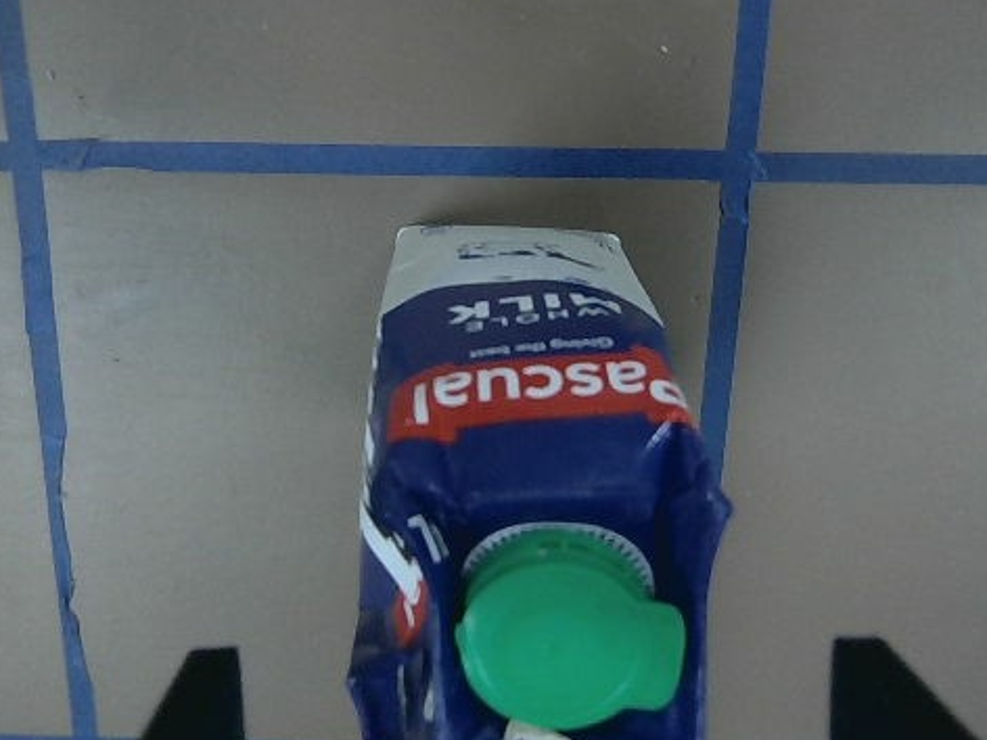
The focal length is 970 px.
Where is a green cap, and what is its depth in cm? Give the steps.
Pixel: (567, 642)
Edges: (466, 602), (679, 661)
Size in pixels = sqrt((679 - 466)^2 + (661 - 602)^2) = 221 px
Real size: about 3.5 cm
Distance = focal length * real size / size in pixels = 970 * 3.5 / 221 = 15.4 cm
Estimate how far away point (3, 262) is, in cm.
33.5
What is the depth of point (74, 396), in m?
0.349
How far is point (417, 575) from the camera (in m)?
0.158
